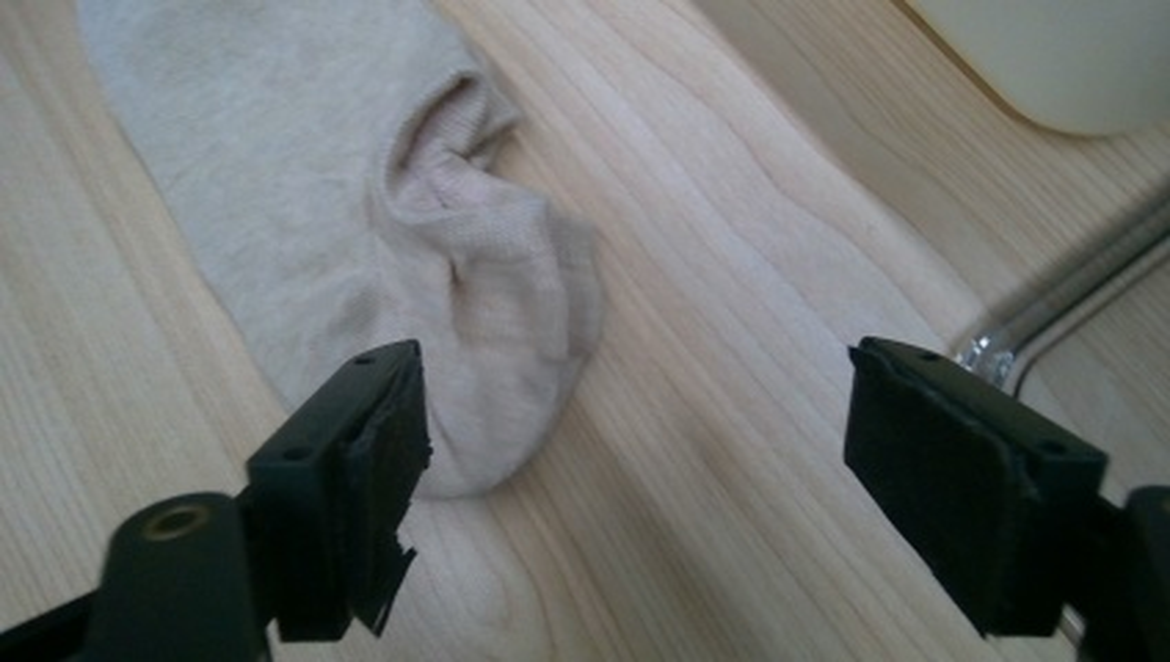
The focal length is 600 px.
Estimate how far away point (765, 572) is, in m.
0.13
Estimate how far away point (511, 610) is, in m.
0.13
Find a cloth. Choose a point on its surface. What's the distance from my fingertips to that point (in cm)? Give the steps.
Where the fingertips would meet: at (631, 365), depth: about 11.2 cm
Cloth: at (315, 114), depth: about 15.7 cm
Ahead = object depth - fingertip depth = 15.7 - 11.2 = 4.5 cm
Right of the fingertips: about -7.9 cm
Down from the fingertips: about -6.3 cm
Distance = sqrt(ahead^2 + right^2 + down^2) = sqrt(4.5^2 + (-7.9)^2 + (-6.3)^2) = 11.1 cm
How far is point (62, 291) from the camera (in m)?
0.15
